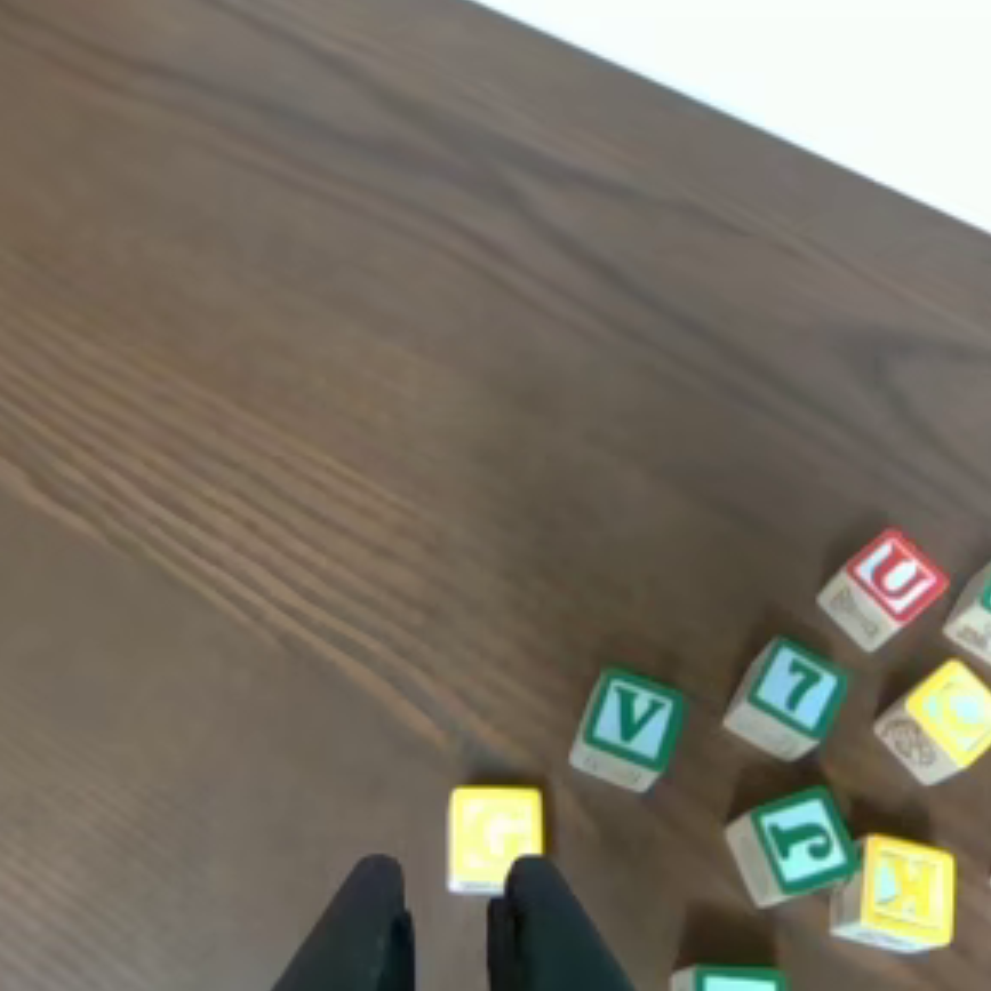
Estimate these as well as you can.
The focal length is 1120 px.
Q1. Quick check: width of the yellow-faced wooden cube at column 951, row 718 in centimeters?
A1. ~3.9 cm

Q2. Tell me the distance between the camera and the yellow cube at column 492, row 810. Measure in centimeters.
A2. ~37.2 cm

Q3. Roughly how far is the yellow-faced wooden cube at column 951, row 718 from the yellow cube at column 492, row 810 in the actual scene in centimeters?
A3. ~16.8 cm

